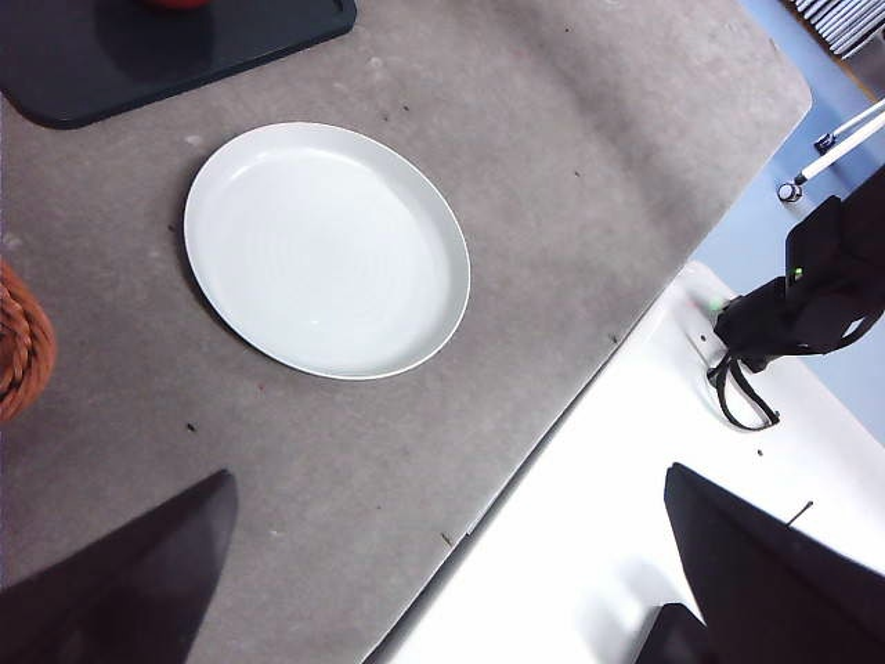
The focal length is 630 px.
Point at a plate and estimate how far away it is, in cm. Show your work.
Pixel: (325, 248)
Edges: (193, 184), (462, 319)
Size in pixels = √((462 - 193)² + (319 - 184)²) = 301 px
True size ≈ 19.0 cm
Depth = focal length × true size / size in pixels = 630 × 19.0 / 301 = 39.8 cm
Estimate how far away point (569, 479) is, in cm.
43.7
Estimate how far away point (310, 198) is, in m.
0.428
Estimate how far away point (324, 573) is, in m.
0.342
